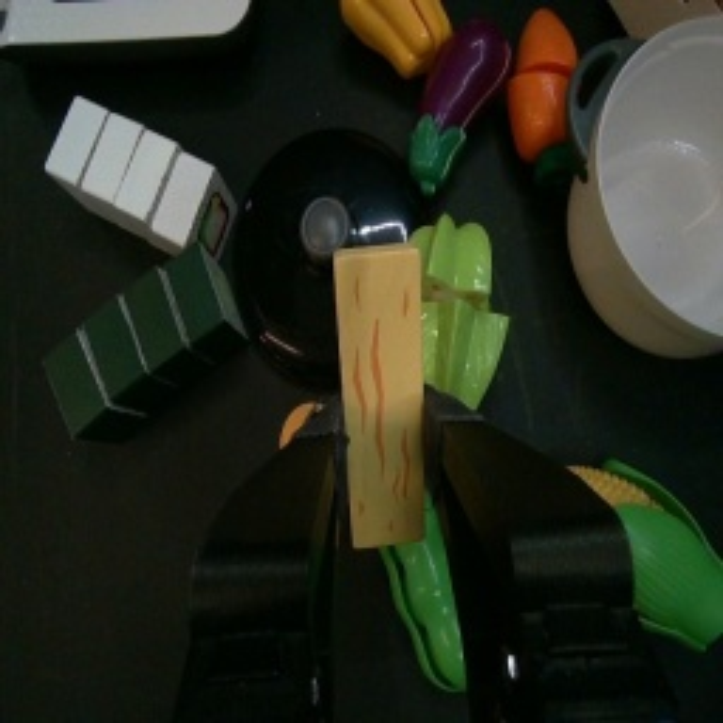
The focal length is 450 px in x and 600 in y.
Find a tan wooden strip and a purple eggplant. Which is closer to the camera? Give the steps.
Tan wooden strip: at (377, 388), depth ~ 12.4 cm
Purple eggplant: at (461, 77), depth ~ 23.0 cm
Comparison: 12.4 < 23.0
Closer: tan wooden strip
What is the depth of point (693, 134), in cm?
23.3
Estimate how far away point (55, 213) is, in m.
0.27
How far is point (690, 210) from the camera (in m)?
0.24
